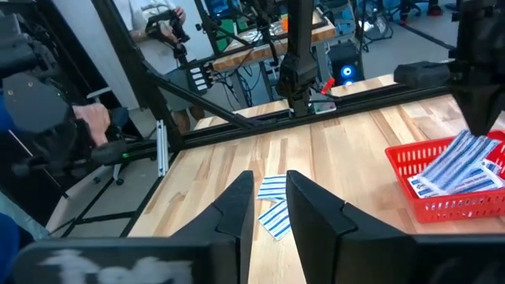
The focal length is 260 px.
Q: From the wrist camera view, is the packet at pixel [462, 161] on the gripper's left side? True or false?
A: false
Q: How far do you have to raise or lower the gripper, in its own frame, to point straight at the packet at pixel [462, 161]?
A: down 0.095 metres
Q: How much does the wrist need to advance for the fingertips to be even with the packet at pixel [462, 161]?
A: 0.222 metres
